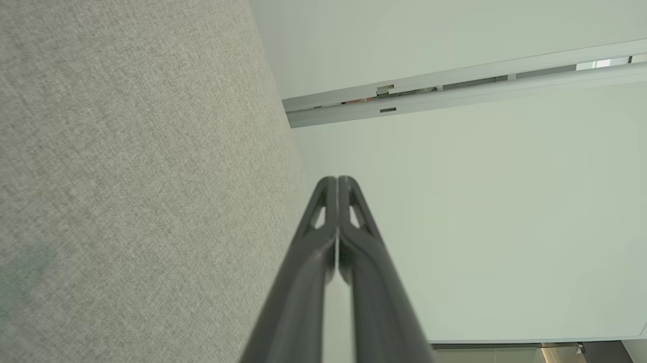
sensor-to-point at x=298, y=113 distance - 73.7 cm.
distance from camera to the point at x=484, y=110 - 65.7 cm.
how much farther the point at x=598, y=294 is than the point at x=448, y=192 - 14.0 cm.
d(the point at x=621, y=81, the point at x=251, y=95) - 70.7 cm.
